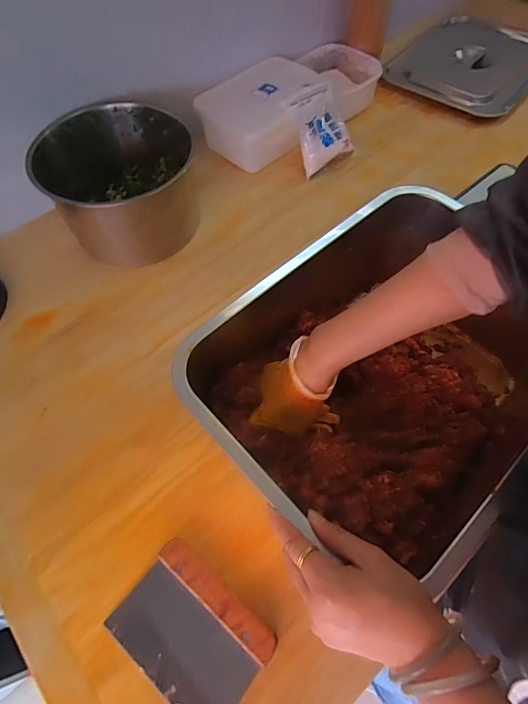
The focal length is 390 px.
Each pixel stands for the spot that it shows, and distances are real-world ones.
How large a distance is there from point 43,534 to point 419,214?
59.5 cm

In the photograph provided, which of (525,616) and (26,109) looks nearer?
(525,616)

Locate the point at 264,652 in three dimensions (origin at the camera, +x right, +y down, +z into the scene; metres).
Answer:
(0.000, 0.300, 0.394)

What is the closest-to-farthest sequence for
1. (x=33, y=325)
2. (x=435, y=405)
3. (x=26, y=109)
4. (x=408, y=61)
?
(x=435, y=405)
(x=33, y=325)
(x=26, y=109)
(x=408, y=61)

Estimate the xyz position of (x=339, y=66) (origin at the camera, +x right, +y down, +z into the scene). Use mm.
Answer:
(180, -681, 940)

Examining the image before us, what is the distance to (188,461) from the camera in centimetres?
49.6

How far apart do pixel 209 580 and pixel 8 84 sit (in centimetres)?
95.9

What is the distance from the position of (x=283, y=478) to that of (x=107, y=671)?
0.26 meters

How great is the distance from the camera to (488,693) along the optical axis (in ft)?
0.80

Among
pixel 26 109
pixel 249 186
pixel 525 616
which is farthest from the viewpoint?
pixel 26 109

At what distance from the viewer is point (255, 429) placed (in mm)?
440

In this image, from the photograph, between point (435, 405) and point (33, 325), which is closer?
point (435, 405)

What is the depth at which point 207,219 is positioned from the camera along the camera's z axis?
0.69m

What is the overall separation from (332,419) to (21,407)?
414mm

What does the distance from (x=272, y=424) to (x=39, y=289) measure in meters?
0.44

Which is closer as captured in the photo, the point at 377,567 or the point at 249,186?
the point at 377,567

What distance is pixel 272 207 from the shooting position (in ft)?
2.36

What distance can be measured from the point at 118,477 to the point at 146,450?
1.76 inches

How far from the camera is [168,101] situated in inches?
28.71

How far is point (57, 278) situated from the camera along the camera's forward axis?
620 mm

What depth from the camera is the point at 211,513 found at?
46.9 centimetres

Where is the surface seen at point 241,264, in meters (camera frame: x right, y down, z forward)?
(-0.038, -0.146, 0.660)

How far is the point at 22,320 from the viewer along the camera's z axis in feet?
1.95
